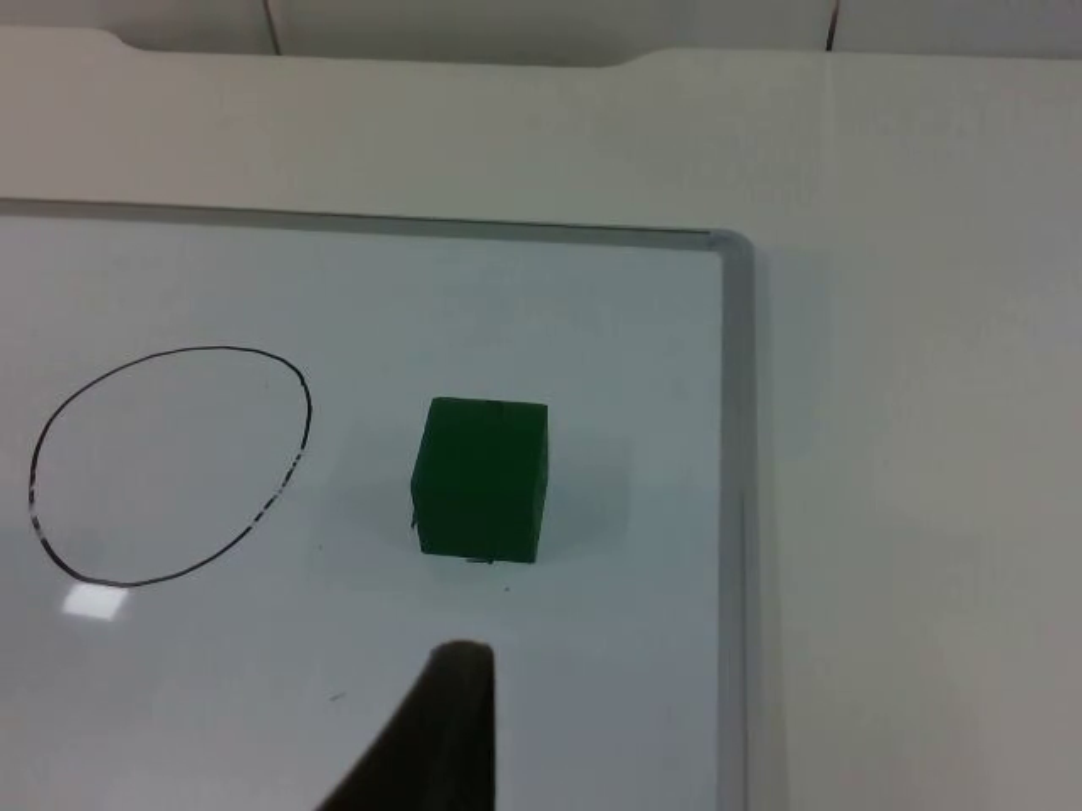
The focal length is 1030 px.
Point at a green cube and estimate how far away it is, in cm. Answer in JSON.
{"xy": [482, 478], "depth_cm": 39.5}
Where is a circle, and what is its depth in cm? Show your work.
Position in the image: (171, 465)
Opposite edges: (50, 543), (288, 373)
Apparent size = sqrt((288 - 50)^2 + (543 - 373)^2) = 292 px
True size ≈ 13.1 cm
Depth = focal length * true size / apparent size = 1030 * 13.1 / 292 = 46.2 cm
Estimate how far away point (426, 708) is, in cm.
9.8
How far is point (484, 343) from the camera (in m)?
0.520
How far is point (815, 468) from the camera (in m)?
0.458
